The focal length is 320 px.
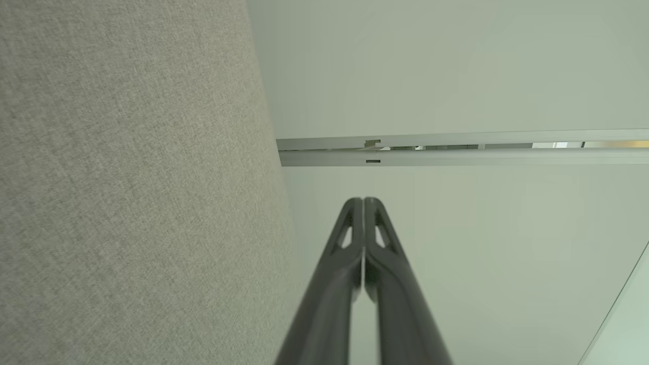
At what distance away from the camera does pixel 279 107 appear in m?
0.725

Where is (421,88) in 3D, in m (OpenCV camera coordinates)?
(0.209, -0.203, 0.649)

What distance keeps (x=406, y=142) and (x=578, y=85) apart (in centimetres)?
37.0

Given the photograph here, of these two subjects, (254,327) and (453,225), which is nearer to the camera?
(254,327)

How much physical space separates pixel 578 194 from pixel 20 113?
959 mm

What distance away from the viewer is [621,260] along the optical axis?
0.785 meters

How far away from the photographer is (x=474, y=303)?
37.44 inches

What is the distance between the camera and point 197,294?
0.248 m

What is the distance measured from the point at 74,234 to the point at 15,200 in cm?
3.0

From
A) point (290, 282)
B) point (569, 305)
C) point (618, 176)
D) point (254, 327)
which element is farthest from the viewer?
point (569, 305)

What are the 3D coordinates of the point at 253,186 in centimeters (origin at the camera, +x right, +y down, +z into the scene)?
(-7.5, 0.4, 35.0)

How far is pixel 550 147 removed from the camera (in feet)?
2.178

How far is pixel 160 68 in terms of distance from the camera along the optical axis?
0.723 feet

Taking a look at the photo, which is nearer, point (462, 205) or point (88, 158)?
point (88, 158)

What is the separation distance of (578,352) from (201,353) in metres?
1.368

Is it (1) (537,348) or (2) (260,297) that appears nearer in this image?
(2) (260,297)

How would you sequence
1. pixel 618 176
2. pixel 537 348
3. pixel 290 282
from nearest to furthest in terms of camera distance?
1. pixel 290 282
2. pixel 618 176
3. pixel 537 348

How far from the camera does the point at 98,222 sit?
0.173 metres

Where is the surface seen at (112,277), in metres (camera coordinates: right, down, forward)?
(-0.117, 0.053, 0.180)

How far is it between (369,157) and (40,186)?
0.655 metres

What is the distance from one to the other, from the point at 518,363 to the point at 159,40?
144.1 cm

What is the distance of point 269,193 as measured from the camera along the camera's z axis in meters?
0.398

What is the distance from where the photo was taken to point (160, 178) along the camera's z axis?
8.50 inches
